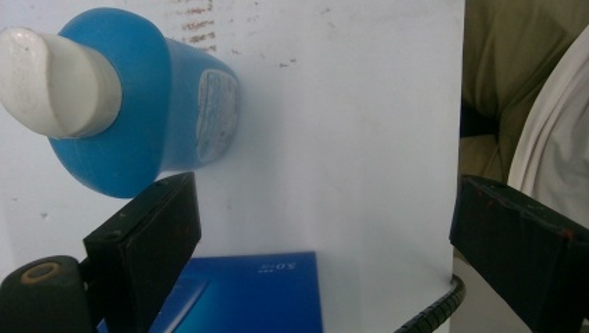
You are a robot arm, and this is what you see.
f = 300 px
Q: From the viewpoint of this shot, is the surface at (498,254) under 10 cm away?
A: Yes
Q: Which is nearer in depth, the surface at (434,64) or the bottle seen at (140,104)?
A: The bottle seen at (140,104)
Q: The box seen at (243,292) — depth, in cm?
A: 23 cm
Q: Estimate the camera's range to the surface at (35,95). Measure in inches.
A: 3 in
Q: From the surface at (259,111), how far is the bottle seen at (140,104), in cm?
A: 16 cm
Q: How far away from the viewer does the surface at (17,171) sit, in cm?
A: 28 cm
